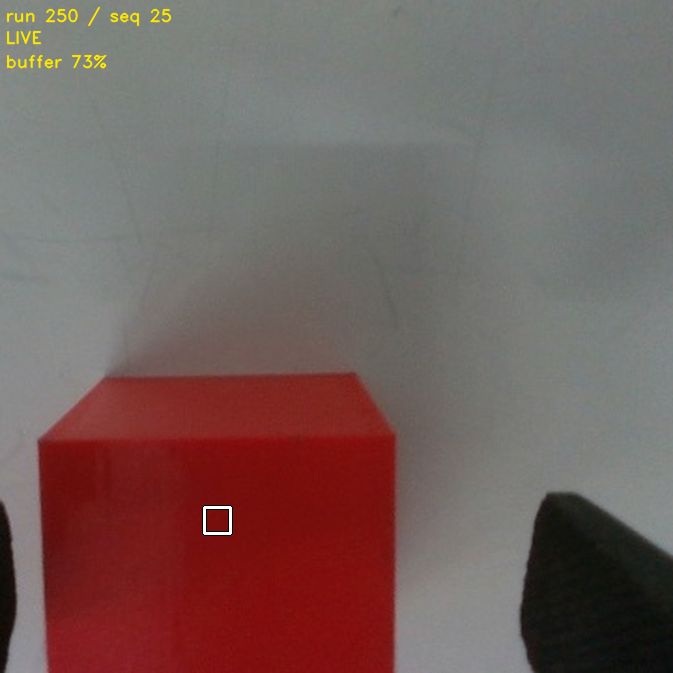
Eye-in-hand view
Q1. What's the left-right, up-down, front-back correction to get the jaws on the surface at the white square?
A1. Left by 0.3 inches, up by 0.3 inches, back by 0.0 inches

